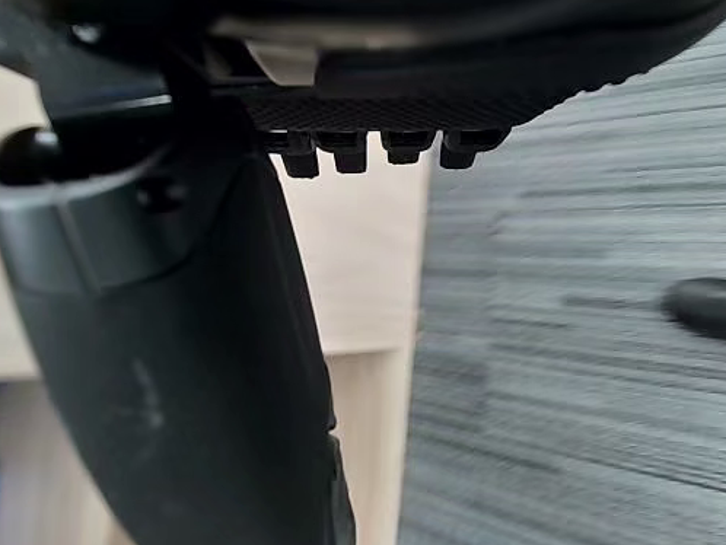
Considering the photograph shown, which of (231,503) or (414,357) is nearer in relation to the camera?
(231,503)

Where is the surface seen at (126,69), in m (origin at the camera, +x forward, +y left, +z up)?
(0.051, 0.026, 0.023)

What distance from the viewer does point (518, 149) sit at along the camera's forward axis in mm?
618

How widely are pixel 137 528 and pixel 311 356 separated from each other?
3.7cm

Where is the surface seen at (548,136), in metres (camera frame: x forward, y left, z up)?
(0.597, -0.257, 0.189)

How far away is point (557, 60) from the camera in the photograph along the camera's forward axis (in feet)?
0.171

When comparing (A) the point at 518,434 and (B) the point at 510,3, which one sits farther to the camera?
(A) the point at 518,434

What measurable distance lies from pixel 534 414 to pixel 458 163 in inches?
21.30

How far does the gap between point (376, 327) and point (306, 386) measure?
0.510 metres

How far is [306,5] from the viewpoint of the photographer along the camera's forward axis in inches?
1.73

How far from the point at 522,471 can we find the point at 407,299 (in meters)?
0.275

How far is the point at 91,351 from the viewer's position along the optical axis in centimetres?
5.8

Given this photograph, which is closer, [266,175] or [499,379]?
[266,175]

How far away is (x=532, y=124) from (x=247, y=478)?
64.4 centimetres

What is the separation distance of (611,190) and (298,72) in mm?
594

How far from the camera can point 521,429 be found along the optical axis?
579 millimetres

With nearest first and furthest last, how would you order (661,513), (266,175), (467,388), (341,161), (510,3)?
(510,3)
(266,175)
(341,161)
(661,513)
(467,388)

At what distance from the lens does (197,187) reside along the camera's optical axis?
0.055m

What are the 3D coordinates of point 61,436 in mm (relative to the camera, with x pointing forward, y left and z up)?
(289, 186, -102)

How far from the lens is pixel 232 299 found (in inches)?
2.42

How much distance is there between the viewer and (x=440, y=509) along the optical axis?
2.058 feet

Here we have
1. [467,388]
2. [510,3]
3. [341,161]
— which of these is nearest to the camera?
[510,3]

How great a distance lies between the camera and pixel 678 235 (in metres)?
0.503
